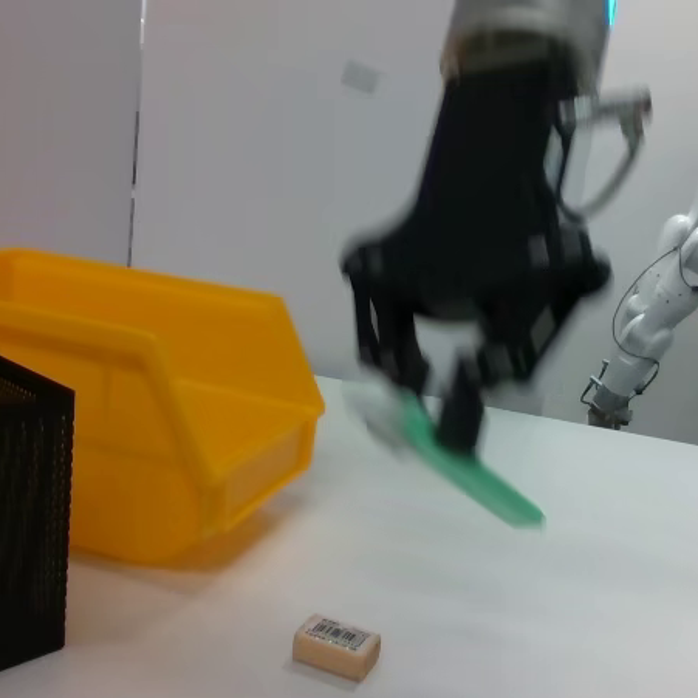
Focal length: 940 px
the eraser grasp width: 0.8 inches
